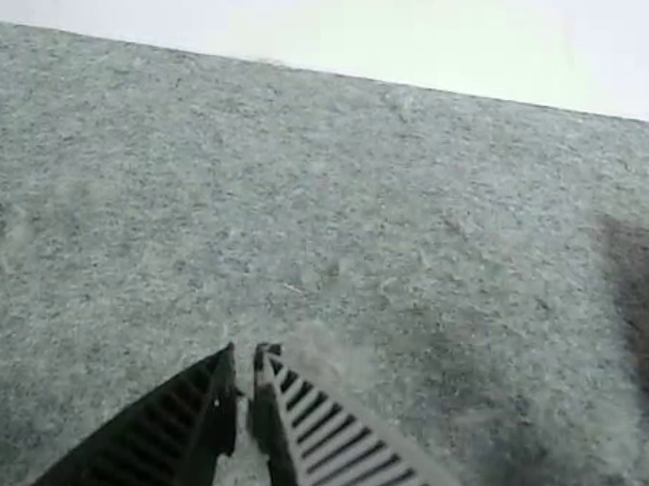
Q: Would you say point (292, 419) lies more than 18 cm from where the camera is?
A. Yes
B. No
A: B
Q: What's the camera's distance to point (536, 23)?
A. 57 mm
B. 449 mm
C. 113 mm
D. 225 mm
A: B
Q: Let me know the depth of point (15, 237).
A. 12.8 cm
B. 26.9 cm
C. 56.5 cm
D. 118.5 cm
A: B
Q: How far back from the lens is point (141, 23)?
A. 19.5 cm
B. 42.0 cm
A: B
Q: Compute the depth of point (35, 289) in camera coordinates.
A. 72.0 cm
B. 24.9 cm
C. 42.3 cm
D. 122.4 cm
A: B
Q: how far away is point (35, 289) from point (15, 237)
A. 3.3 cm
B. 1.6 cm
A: A
